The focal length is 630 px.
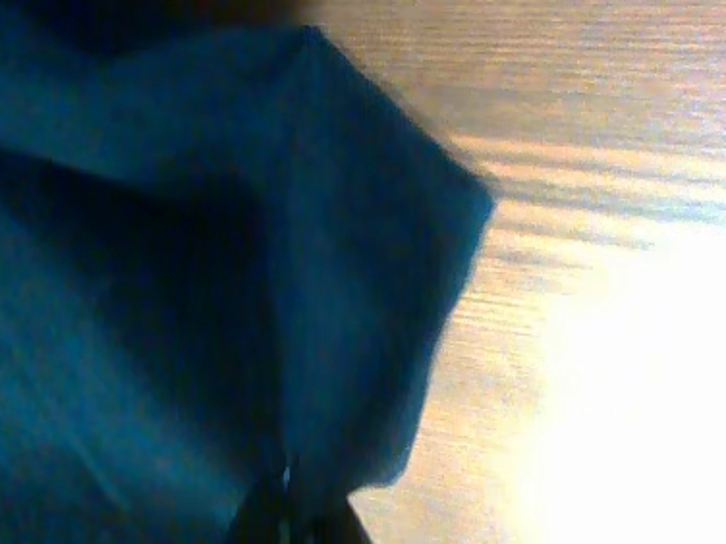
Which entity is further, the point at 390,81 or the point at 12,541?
the point at 12,541

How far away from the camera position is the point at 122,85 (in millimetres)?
208

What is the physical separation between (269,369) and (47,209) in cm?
10.6

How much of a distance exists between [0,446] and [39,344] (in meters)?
0.065

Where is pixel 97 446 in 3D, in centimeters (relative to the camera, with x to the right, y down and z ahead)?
(-11.2, 7.4, 25.3)

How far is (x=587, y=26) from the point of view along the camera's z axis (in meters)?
0.185

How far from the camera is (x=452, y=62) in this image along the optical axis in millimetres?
196

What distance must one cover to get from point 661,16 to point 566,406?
123mm

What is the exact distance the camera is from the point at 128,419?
0.242 m

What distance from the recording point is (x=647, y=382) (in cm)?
21.2

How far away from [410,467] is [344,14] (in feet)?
0.544

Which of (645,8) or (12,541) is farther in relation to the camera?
(12,541)

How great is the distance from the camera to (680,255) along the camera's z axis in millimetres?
198

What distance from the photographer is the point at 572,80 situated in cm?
19.0

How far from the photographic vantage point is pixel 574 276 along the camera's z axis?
20.7cm

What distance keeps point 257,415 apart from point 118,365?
0.192 ft

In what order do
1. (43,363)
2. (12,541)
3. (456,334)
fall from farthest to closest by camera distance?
(12,541) → (43,363) → (456,334)

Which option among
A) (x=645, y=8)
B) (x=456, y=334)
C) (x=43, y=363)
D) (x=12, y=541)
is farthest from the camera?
(x=12, y=541)

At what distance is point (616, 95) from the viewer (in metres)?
0.188

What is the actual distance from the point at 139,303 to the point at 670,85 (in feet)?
0.615

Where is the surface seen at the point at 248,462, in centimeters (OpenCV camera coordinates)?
(-4.4, 7.3, 23.7)

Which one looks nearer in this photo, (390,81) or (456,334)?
(390,81)

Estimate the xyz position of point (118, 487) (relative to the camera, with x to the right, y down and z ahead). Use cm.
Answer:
(-10.4, 9.2, 25.7)
